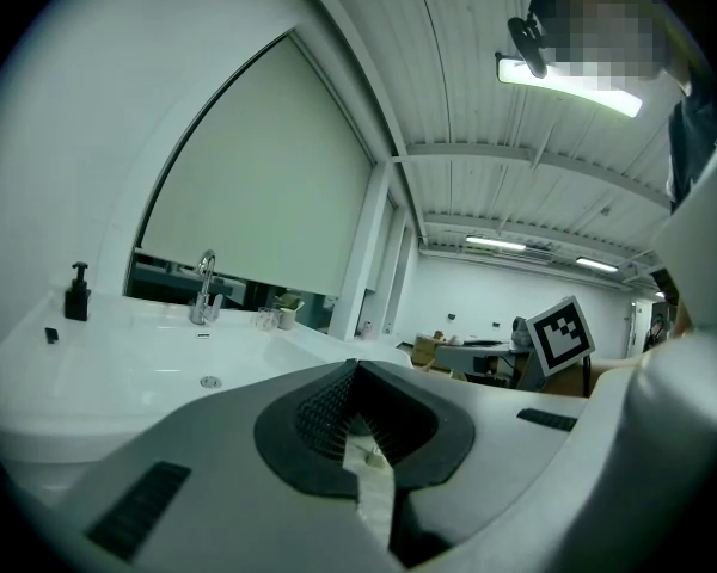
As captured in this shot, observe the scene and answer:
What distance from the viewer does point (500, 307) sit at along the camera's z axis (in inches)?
151.87

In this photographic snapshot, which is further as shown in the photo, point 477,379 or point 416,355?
point 416,355

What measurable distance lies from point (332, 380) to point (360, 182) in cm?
204.8

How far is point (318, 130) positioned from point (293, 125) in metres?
0.270

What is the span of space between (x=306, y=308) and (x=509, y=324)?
471.6cm

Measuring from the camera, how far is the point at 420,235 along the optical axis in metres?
4.221

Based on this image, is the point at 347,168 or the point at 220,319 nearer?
the point at 220,319

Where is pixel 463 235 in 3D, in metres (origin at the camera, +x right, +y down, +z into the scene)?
(2.434, -1.161, 3.766)

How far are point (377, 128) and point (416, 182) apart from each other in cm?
135.3

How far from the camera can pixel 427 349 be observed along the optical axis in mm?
3143

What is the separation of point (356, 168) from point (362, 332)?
2114 mm

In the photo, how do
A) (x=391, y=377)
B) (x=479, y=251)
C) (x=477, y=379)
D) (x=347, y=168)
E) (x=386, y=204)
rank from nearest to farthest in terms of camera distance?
(x=391, y=377), (x=477, y=379), (x=347, y=168), (x=386, y=204), (x=479, y=251)

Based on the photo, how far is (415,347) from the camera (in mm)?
3282

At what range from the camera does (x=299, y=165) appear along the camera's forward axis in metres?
1.028

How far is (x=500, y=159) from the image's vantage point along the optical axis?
1.409 m

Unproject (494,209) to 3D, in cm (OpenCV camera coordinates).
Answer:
(242.0, -134.3, 261.4)

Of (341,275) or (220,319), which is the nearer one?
(220,319)

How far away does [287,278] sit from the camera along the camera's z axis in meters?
1.179

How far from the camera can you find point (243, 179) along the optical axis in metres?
0.737

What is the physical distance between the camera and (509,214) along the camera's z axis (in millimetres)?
2357

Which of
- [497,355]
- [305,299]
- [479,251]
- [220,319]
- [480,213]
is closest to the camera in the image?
[497,355]

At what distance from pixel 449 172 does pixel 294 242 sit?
244.3cm

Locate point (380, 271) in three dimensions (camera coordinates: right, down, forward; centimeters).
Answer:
(34.9, -23.5, 281.3)
